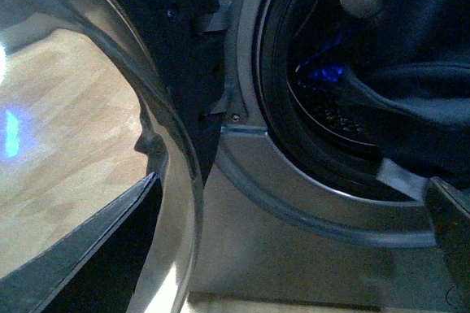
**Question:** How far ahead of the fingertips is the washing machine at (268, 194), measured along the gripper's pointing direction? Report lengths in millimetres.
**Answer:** Approximately 257 mm.

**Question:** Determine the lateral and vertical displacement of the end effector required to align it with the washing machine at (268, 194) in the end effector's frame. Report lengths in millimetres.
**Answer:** 2 mm to the right and 236 mm down.

